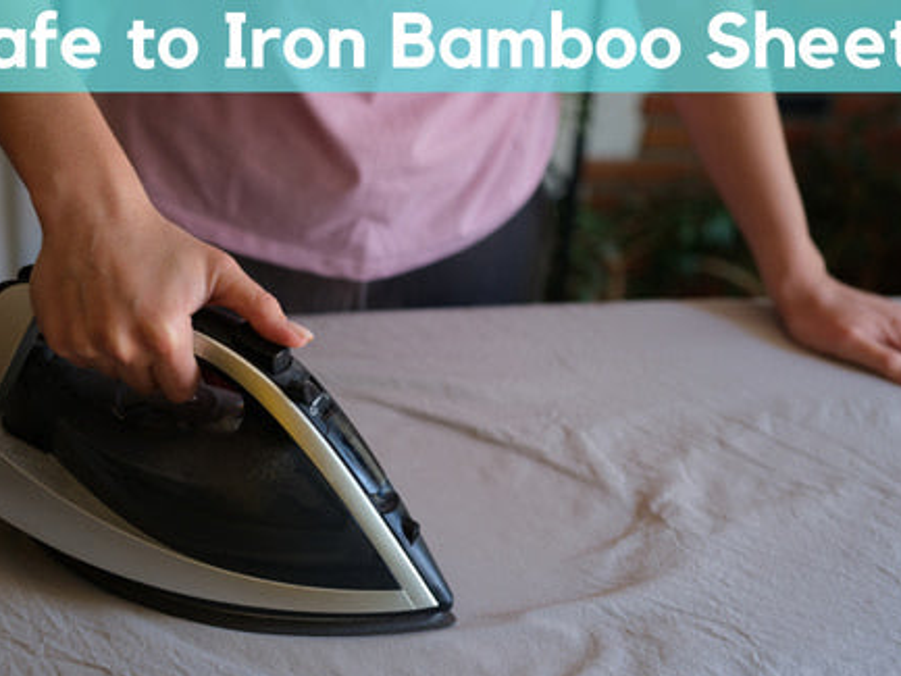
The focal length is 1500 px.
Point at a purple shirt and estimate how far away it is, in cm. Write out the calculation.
Location: (340, 169)
Opposite edges: (136, 165), (544, 173)
Size in the image = √((544 − 136)² + (173 − 165)²) = 408 px
Actual size ≈ 29.3 cm
Distance from the camera = focal length × actual size ÷ size in the image = 1500 × 29.3 ÷ 408 = 107.7 cm
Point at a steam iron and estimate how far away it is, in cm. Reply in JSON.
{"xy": [179, 479], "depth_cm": 72.2}
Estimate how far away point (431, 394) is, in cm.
95.3
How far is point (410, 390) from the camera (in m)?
0.956
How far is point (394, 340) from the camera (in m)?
1.036
